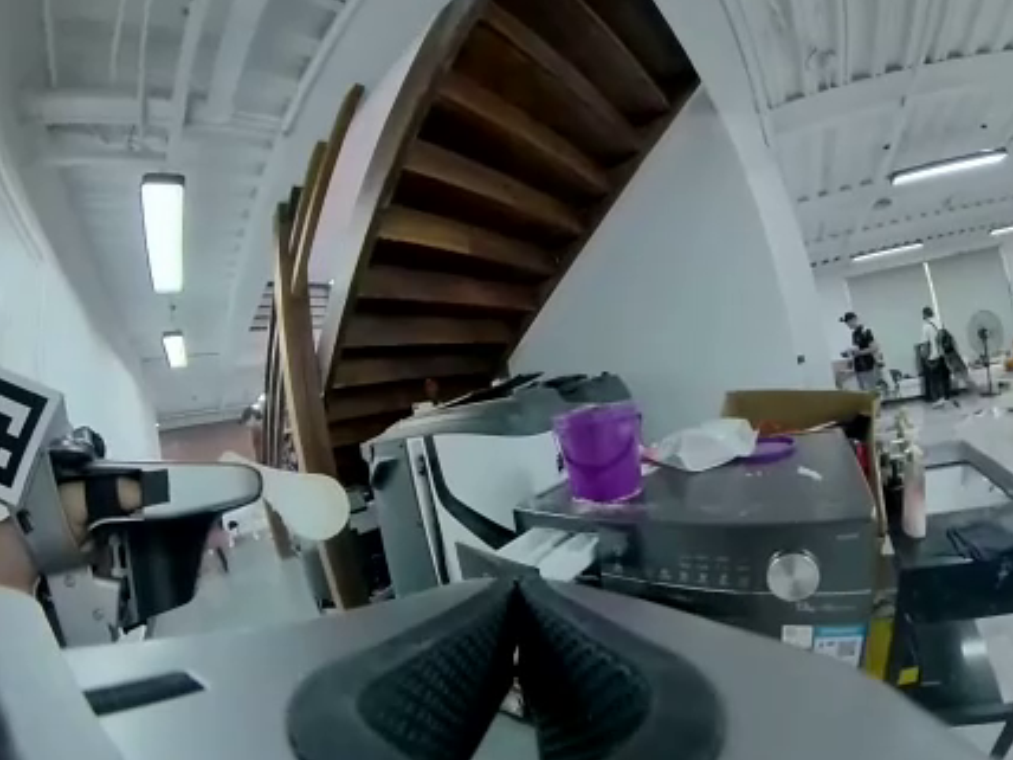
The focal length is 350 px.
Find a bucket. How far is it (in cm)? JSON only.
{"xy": [597, 436], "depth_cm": 61.1}
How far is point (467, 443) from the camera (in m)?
0.954
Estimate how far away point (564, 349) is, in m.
2.178
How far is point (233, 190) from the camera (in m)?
1.515
